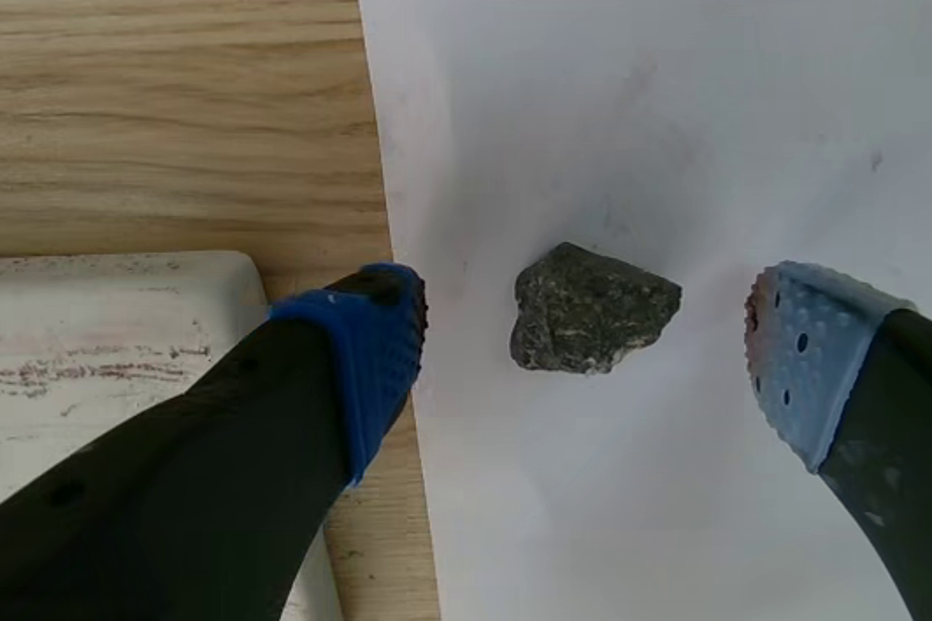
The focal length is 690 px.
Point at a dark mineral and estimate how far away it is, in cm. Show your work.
Position in the image: (592, 307)
Opposite edges: (519, 304), (671, 316)
Span in pixels = √((671 − 519)² + (316 − 304)²) = 152 px
Real span ≈ 2.4 cm
Distance = focal length × real span ÷ span in pixels = 690 × 2.4 ÷ 152 = 10.9 cm
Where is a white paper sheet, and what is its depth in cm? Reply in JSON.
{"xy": [860, 118], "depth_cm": 11.0}
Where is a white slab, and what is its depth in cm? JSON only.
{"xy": [72, 342], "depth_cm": 11.6}
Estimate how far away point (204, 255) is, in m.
0.12
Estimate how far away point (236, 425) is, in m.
0.08
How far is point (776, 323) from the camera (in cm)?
11.3
